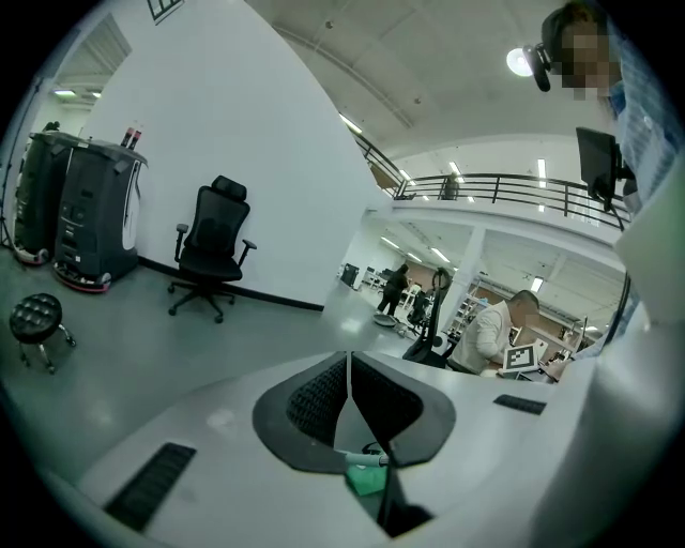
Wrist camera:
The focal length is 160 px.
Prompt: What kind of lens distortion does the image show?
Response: The image has a curved fisheye look with dark corners.

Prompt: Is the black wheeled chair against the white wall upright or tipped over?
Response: The chair is standing upright.

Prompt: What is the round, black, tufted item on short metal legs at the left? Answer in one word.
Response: Stool

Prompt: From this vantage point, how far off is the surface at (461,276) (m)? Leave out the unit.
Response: 2.36

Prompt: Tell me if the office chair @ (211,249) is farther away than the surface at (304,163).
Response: no

